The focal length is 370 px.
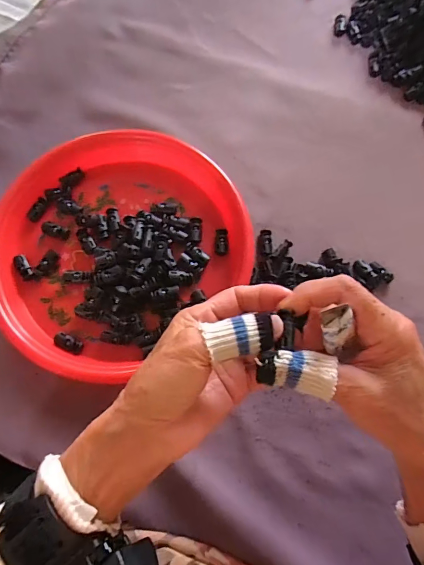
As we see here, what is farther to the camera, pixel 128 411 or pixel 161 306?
pixel 161 306

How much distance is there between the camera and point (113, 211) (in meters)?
0.394

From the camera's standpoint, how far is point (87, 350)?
0.361 m

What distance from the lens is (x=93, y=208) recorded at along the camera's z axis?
15.80 inches

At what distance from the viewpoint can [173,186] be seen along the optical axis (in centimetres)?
41.0

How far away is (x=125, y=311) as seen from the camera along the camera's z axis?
1.176 ft

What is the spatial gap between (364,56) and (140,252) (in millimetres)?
378

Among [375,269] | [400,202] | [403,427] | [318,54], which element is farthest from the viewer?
[318,54]

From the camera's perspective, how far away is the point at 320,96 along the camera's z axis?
1.463 feet

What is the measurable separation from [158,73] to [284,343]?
1.284 feet

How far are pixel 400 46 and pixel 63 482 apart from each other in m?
0.570

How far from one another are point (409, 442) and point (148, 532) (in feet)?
0.753

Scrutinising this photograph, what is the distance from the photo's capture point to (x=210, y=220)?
39.9cm

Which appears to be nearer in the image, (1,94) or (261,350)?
(261,350)

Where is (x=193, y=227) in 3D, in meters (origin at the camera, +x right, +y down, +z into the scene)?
(-0.019, -0.057, 0.389)

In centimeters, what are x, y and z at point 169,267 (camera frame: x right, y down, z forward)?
(-4.2, -1.5, 37.0)

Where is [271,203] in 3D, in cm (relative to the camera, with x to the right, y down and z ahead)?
(6.6, -8.8, 41.3)

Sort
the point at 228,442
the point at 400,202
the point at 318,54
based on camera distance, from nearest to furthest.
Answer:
the point at 228,442
the point at 400,202
the point at 318,54

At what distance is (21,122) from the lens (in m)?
0.432

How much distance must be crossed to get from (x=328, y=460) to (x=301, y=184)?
287 mm

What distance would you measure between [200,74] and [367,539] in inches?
20.51

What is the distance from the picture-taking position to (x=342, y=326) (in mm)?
206

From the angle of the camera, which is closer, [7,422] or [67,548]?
[67,548]
